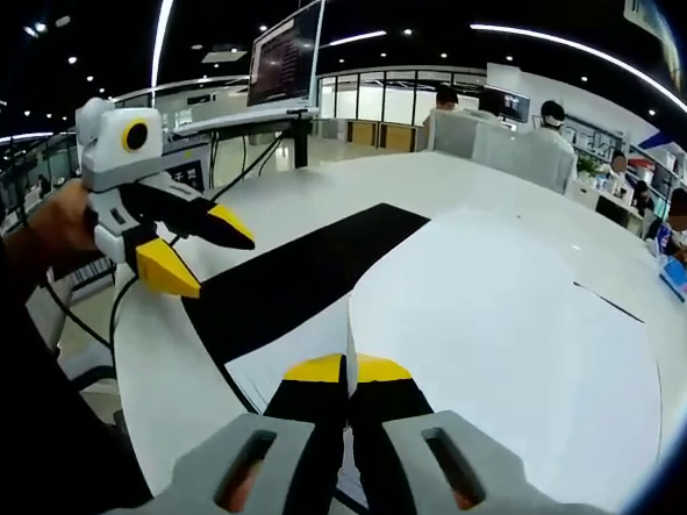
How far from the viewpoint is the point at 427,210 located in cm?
37.3

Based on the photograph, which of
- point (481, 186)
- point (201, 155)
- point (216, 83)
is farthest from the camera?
point (216, 83)

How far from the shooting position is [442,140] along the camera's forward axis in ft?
4.178

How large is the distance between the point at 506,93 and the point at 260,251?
321.7 cm

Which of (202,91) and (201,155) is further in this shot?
(202,91)

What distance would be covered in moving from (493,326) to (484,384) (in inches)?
2.15

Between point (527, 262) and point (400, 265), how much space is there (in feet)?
0.571

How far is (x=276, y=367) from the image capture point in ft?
0.462

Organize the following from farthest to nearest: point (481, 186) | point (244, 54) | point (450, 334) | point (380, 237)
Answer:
point (244, 54), point (481, 186), point (380, 237), point (450, 334)

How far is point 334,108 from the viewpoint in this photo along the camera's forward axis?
17.695ft

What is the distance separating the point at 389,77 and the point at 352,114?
1346 millimetres

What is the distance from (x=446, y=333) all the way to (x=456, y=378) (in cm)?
3.7

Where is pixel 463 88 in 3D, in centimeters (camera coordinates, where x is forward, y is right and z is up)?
(401.6, 265.9, 372.6)

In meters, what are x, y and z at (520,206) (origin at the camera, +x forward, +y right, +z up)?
(0.446, 0.403, 0.113)

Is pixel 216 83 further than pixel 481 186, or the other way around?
pixel 216 83

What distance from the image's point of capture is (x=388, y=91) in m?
4.773

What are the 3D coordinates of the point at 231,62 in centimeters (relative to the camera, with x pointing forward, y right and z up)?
(373.8, -252.0, 432.0)

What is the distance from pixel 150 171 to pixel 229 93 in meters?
6.001

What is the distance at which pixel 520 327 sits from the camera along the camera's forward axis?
0.536 ft

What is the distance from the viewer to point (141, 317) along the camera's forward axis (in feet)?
0.521

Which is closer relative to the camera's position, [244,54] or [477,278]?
[477,278]

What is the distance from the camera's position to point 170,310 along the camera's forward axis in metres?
0.171

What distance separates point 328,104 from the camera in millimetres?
5350
